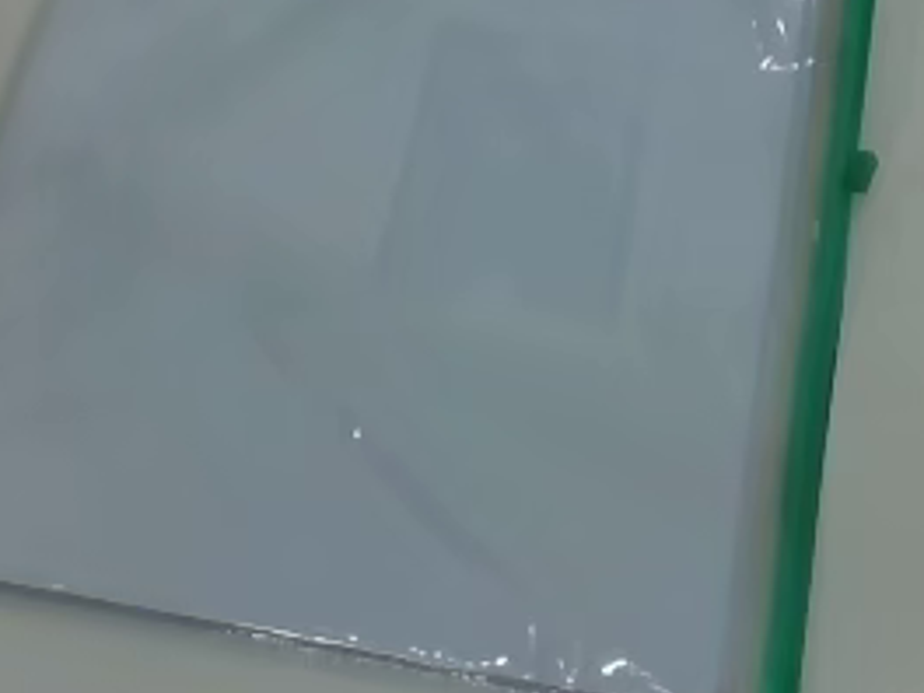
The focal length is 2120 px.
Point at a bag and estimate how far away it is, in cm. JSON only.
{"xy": [407, 229], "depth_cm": 57.6}
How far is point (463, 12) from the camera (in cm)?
61.8
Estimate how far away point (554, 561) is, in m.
0.524
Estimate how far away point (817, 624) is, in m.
0.512
